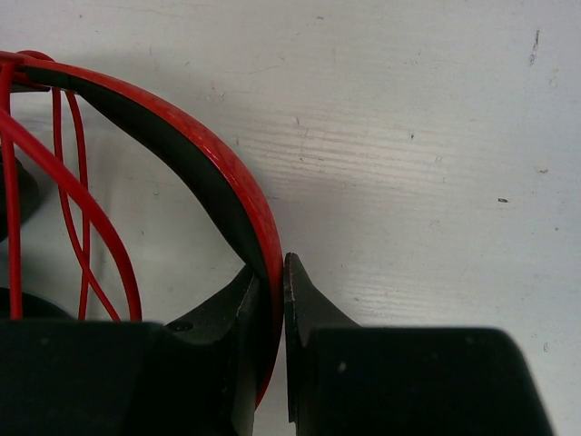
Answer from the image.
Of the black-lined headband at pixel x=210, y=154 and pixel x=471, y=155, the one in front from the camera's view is the black-lined headband at pixel x=210, y=154.
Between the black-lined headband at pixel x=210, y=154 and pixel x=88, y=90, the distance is 4.0 centimetres.
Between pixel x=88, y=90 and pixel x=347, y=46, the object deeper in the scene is pixel x=347, y=46.
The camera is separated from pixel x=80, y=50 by 17.1 centimetres.
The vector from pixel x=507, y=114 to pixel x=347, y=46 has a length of 8.0 centimetres.
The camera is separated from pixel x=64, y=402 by 2.9 centimetres.
